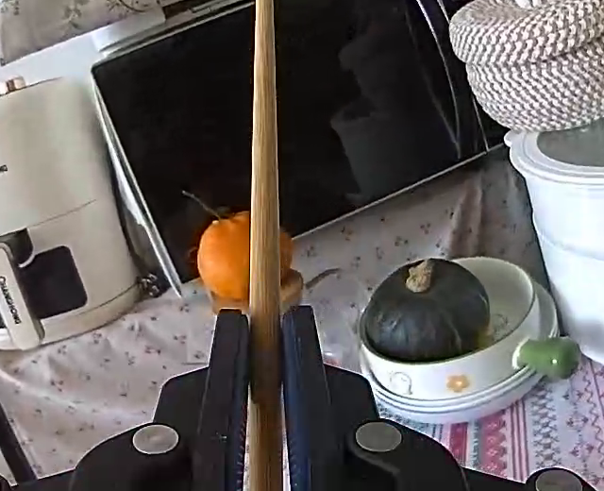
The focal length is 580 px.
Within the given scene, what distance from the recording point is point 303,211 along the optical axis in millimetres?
601

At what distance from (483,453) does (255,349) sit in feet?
1.125

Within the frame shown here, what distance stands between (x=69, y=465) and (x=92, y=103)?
1.467ft

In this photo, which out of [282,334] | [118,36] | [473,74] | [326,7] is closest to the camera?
[282,334]

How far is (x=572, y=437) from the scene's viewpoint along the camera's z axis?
0.375 m

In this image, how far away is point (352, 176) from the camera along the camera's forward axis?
0.606 m

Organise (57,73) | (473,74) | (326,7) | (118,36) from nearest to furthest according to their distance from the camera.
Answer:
1. (473,74)
2. (118,36)
3. (326,7)
4. (57,73)

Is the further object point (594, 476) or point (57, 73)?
point (57, 73)

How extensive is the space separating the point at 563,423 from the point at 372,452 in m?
0.378

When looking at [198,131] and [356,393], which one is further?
[198,131]

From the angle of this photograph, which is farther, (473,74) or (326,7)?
(326,7)

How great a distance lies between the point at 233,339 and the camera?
0.111 meters

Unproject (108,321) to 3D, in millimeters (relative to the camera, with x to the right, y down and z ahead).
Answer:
(-221, 91, 640)

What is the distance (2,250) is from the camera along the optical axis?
0.527 m

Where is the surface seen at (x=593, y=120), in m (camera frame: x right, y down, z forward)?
(0.234, -0.093, 0.415)

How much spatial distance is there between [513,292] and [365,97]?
0.256m

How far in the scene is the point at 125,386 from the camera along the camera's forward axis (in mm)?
638

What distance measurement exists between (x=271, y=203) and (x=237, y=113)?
0.432 m

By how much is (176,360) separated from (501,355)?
380 millimetres

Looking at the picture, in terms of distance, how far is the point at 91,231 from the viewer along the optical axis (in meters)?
0.623

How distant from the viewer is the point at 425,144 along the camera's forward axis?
2.027 ft

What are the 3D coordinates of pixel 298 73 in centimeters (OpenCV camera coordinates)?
(-0.2, -16.9, 55.6)

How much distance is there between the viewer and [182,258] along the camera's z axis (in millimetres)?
573
